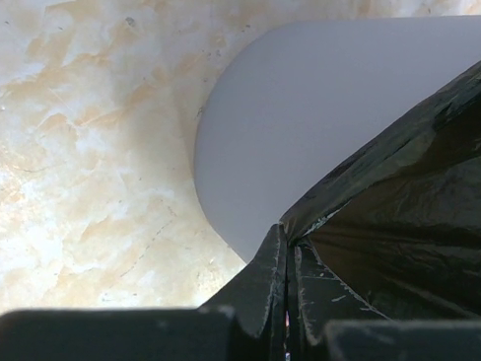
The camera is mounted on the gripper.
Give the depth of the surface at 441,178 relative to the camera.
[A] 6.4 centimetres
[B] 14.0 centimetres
[B] 14.0 centimetres
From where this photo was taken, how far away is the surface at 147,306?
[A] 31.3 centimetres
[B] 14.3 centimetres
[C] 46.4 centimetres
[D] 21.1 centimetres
[A] 31.3 centimetres
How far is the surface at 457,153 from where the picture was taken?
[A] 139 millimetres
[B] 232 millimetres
[A] 139 millimetres
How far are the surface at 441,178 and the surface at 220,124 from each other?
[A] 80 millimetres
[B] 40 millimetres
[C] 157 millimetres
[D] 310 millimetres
[C] 157 millimetres
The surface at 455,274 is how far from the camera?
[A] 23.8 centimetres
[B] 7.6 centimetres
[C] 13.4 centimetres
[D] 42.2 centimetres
[C] 13.4 centimetres
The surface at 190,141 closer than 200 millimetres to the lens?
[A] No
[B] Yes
[A] No
